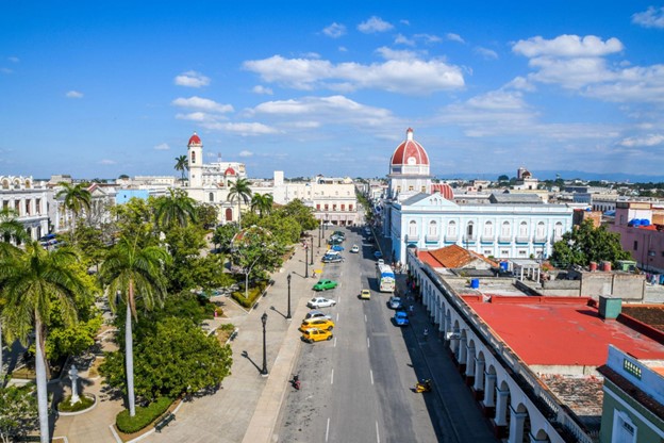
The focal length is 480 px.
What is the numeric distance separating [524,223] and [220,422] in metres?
54.9

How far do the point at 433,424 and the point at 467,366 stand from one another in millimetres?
5234

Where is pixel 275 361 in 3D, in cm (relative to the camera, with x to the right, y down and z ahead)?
(-379, 932, 3169)

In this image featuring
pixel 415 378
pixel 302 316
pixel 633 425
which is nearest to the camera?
pixel 633 425

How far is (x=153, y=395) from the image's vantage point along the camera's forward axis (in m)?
24.3

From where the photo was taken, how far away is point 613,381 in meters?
12.1

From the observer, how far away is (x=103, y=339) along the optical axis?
34.4m

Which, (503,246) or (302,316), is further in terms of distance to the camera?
(503,246)

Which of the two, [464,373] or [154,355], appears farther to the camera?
[464,373]

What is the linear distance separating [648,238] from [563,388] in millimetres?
57394

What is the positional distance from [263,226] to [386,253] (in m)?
24.7

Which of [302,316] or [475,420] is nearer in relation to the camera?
[475,420]

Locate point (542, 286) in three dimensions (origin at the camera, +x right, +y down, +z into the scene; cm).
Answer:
(1432, 446, 3244)

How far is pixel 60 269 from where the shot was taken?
781 inches

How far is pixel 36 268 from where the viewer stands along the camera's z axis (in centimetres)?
1920

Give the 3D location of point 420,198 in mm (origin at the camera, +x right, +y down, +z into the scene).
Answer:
(13055, -3362, 69938)

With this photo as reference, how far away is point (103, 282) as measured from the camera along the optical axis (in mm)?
22609

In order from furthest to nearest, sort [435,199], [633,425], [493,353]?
[435,199] > [493,353] > [633,425]

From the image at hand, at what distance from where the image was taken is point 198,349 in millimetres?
24656

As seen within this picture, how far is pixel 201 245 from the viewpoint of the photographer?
3975cm

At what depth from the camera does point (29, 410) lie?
1939 centimetres

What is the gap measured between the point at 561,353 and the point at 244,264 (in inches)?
1264

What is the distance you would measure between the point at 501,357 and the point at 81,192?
4452 cm
